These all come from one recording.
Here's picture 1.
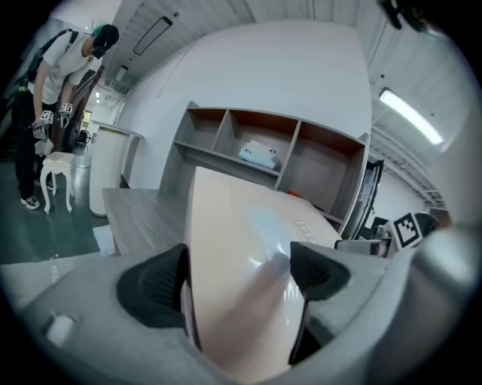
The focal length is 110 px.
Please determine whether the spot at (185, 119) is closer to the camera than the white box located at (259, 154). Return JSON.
{"result": false}
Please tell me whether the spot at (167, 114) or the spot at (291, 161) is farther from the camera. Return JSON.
{"result": "spot at (167, 114)"}
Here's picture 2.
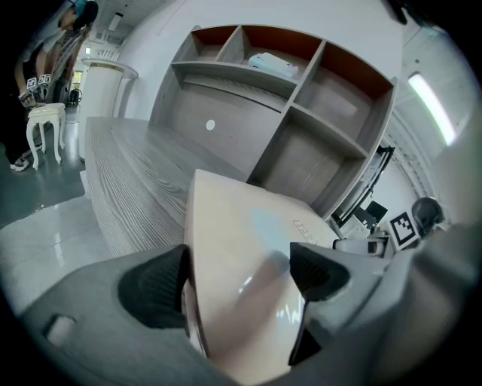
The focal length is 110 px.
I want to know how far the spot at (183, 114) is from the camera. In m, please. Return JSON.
{"result_m": 0.504}
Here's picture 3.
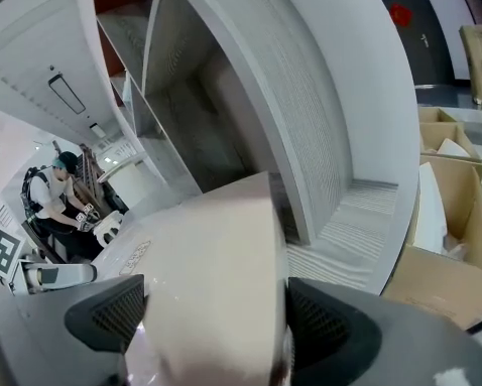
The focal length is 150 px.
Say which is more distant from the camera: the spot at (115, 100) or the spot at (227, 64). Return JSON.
{"result": "spot at (115, 100)"}
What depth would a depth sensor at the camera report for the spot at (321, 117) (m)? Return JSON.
{"result_m": 0.129}
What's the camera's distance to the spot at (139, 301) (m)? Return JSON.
{"result_m": 0.062}
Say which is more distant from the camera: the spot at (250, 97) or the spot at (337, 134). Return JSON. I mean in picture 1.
{"result": "spot at (250, 97)"}
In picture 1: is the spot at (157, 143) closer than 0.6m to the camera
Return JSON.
{"result": false}
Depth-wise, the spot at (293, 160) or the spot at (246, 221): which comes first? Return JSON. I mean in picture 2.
{"result": "spot at (246, 221)"}
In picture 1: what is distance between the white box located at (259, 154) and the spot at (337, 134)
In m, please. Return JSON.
{"result_m": 0.286}
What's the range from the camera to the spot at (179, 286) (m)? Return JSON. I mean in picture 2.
{"result_m": 0.061}
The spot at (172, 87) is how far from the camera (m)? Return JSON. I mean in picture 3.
{"result_m": 0.266}
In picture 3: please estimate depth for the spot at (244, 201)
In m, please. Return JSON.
{"result_m": 0.126}
